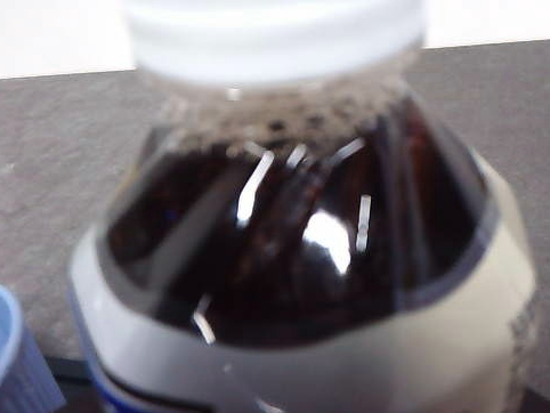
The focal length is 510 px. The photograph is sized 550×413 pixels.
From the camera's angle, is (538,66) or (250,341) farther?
(538,66)

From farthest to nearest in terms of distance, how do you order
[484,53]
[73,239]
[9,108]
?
[9,108] > [484,53] > [73,239]

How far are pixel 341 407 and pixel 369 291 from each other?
0.12 meters

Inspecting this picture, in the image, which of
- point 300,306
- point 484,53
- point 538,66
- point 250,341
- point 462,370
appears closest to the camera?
point 462,370

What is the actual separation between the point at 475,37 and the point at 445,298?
399 mm

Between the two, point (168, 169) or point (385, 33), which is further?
point (385, 33)

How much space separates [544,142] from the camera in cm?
36.5

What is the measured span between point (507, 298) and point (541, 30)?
371mm

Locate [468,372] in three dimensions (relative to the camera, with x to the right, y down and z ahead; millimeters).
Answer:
(33, 29, 87)

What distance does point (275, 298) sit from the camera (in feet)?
0.52

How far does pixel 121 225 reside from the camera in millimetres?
264

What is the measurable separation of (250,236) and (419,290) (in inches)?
3.02

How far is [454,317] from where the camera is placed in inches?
8.49

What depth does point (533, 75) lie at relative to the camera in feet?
1.48

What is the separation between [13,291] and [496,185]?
320mm

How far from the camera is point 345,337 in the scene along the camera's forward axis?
0.248ft

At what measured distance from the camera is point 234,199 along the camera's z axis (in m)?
0.21

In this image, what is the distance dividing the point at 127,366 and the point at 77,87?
623 mm

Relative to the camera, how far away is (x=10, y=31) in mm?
665

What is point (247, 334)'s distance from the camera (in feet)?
0.44

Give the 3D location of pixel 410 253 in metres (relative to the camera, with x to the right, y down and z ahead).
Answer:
(0.059, 0.021, 0.221)

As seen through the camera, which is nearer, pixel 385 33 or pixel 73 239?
pixel 73 239

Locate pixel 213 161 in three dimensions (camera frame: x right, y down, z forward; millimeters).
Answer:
(-31, -23, 266)
